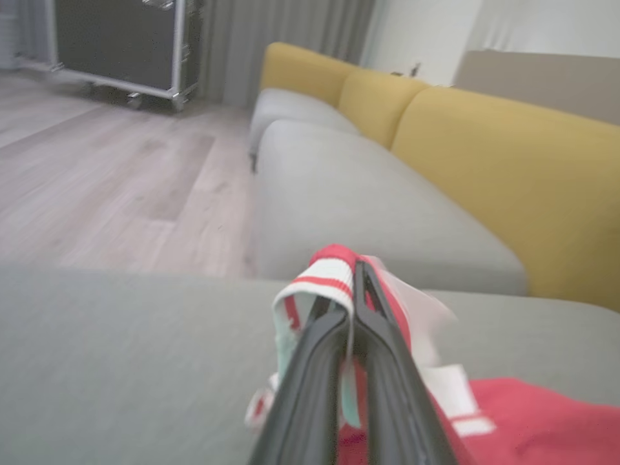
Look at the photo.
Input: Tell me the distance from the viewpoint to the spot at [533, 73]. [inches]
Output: 43.9 in
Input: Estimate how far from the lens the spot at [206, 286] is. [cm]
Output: 32.7 cm
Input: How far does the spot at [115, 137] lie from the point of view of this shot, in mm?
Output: 1690 mm
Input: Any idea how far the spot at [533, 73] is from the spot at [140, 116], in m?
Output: 2.141 m
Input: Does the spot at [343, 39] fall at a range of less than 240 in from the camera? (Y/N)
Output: Y
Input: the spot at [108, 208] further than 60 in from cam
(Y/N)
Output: N
